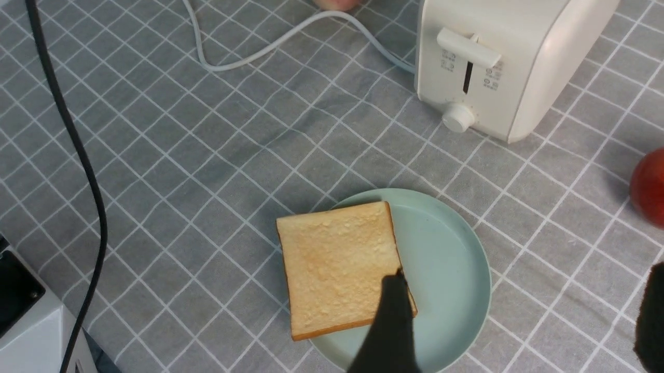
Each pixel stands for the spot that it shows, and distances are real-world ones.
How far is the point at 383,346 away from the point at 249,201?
454mm

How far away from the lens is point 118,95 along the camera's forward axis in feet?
2.049

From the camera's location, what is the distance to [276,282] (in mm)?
481

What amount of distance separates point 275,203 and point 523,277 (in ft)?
0.872

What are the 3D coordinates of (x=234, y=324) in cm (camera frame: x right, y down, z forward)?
(-10.7, 12.9, 47.0)

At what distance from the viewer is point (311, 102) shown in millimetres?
573

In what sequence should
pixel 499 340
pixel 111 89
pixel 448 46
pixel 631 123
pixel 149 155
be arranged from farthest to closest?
pixel 111 89
pixel 149 155
pixel 631 123
pixel 499 340
pixel 448 46

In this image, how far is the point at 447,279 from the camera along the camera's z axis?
45.3 centimetres

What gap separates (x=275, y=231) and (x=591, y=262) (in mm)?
313

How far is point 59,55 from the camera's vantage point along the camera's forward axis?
674 mm

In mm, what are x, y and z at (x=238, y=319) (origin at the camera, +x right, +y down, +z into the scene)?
(-103, 125, 470)

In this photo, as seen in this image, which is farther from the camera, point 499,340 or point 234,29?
point 234,29

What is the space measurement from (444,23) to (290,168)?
22.9 cm

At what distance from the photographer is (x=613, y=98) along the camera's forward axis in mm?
515

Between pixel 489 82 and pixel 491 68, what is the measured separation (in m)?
0.017

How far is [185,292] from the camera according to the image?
0.492 metres

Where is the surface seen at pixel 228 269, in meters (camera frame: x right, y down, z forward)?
(-0.119, 0.078, 0.495)

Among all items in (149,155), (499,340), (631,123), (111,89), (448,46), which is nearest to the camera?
(448,46)

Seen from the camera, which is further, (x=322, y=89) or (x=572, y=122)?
(x=322, y=89)

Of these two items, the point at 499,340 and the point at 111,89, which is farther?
the point at 111,89

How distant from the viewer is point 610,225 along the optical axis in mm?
457

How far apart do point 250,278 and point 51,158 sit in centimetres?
32.0

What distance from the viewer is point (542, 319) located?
0.429 meters
